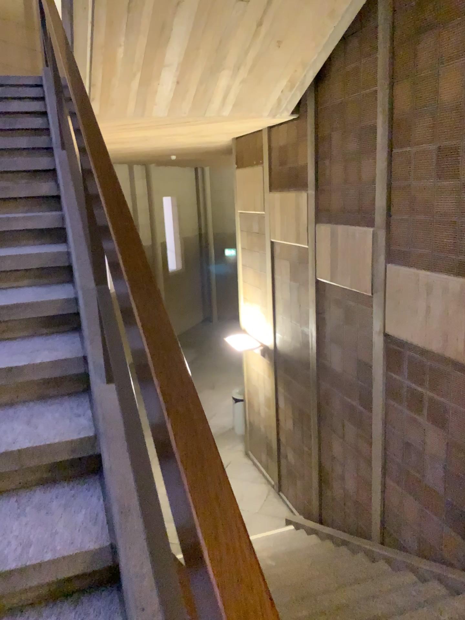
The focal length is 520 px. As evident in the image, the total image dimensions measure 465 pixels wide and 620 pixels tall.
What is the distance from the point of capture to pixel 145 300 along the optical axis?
76 cm

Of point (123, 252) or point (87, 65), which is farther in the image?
point (87, 65)

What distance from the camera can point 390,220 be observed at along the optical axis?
4168mm

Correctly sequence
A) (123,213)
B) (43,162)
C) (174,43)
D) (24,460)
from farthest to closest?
(174,43), (43,162), (24,460), (123,213)

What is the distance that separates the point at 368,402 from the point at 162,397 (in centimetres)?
450

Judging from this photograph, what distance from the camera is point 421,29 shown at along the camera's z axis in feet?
11.8

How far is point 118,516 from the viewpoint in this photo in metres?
1.31

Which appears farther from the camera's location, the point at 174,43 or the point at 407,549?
the point at 407,549

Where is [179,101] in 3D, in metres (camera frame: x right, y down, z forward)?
(-0.49, -1.87, 4.81)

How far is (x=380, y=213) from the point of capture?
4.25 m

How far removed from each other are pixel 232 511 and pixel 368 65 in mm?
4431

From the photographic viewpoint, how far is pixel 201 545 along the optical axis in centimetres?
49

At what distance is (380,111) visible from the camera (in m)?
4.05

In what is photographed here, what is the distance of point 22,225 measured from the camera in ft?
8.61

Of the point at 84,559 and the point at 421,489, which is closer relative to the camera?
the point at 84,559

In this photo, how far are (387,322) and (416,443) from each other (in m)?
1.00

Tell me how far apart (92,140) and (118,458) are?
0.79 metres

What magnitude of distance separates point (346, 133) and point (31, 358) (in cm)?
367

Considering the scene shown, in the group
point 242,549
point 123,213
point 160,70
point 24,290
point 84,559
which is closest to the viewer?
point 242,549

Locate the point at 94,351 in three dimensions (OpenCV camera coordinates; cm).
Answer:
(-44, 16, 167)

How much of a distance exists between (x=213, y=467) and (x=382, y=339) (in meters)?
4.18

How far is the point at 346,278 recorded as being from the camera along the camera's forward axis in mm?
4859

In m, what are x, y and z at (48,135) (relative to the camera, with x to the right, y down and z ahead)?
(-1.20, -1.10, 3.39)
